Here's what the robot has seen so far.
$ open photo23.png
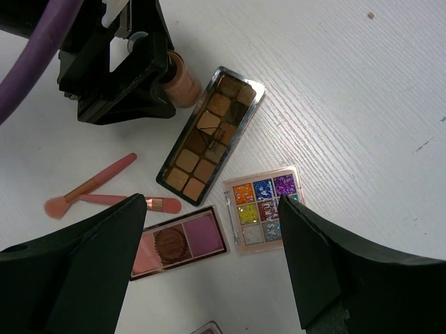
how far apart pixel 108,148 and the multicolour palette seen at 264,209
17.5 cm

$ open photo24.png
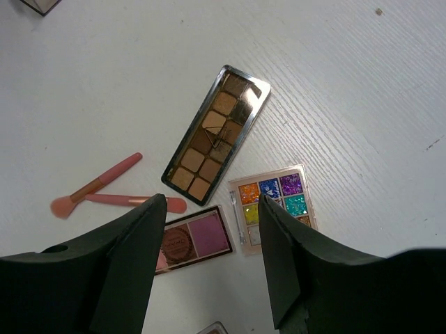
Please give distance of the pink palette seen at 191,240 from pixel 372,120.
19.7 cm

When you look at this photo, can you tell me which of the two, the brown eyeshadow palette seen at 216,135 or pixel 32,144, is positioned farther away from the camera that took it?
pixel 32,144

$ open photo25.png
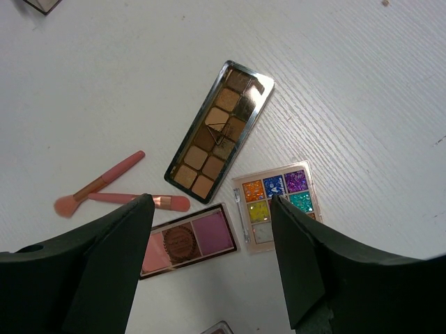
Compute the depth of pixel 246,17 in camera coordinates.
26.3 cm

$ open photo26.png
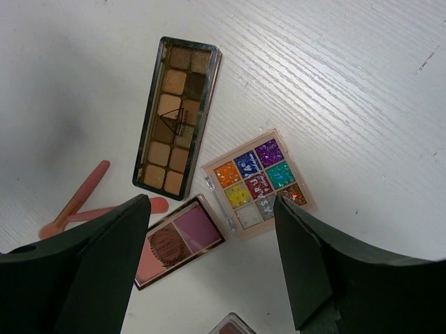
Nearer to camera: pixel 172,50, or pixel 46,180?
pixel 172,50

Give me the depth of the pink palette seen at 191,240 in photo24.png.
26.2 cm

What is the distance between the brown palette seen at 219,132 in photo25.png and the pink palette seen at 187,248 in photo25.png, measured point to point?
11.5 cm

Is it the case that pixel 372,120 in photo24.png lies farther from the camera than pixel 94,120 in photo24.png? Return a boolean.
false

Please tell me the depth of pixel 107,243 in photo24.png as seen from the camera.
8.1 cm

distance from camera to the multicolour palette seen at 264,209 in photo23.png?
25.1 cm

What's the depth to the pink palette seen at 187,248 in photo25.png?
25.9 cm

